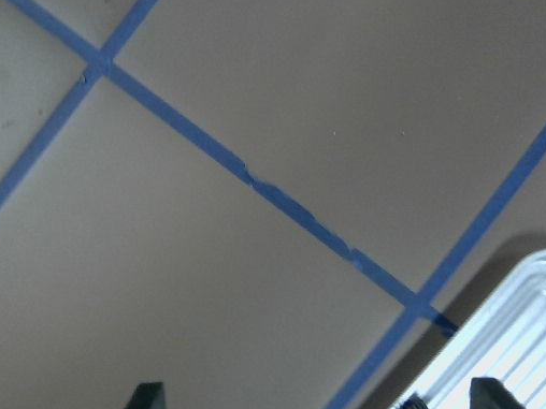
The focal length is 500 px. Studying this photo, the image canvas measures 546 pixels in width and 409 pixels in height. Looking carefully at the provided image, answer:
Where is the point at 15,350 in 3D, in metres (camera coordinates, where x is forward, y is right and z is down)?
(0.308, -0.159, 0.090)

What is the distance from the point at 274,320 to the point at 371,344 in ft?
0.197

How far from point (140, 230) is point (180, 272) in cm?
3.5

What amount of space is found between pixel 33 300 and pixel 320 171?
192mm

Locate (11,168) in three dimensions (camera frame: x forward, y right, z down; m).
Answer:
(0.307, -0.160, -0.022)

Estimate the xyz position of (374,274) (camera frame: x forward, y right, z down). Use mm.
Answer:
(299, 61, 42)

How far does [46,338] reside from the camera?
30.7cm

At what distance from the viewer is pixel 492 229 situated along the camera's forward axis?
0.296 metres

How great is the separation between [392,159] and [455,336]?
0.358 feet

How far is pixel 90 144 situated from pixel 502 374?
28.4cm

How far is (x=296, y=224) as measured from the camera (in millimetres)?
301

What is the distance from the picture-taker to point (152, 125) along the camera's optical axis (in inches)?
11.93

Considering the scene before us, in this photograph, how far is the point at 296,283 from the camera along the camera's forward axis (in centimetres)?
30.1

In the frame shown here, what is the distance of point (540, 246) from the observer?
295 mm

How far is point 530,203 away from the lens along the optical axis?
295mm

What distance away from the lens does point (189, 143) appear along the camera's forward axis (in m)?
0.302

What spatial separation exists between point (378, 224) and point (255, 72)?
0.118 metres

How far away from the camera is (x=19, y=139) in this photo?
0.306 m
